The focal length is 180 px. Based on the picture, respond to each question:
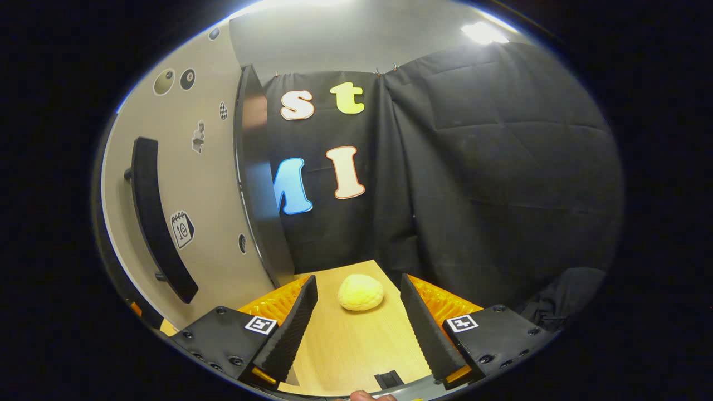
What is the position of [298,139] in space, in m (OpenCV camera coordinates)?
(-0.296, -0.370, 0.800)

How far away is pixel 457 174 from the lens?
0.653 metres

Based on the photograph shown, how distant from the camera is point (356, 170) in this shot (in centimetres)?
92.9

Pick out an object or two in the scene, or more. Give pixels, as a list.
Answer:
- cabinet door [184,189]
- long dark handle [159,222]
- tabletop [356,345]

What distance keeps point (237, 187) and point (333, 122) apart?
731 mm

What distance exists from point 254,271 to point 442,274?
2.573 ft

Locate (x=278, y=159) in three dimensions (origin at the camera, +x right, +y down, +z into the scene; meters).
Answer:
(-0.381, -0.250, 0.769)

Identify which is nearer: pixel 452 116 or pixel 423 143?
pixel 452 116

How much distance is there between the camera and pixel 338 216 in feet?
3.000

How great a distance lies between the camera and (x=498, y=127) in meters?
0.459

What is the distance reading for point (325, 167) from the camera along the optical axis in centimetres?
86.6

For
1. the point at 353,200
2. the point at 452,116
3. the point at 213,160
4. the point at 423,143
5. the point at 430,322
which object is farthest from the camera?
the point at 353,200

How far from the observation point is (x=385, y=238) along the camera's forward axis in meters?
0.962

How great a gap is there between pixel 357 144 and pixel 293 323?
0.945m

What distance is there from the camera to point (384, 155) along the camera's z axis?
916mm

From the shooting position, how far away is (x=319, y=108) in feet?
2.698

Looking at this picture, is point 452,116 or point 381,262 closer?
point 452,116

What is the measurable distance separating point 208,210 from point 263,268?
0.738 ft
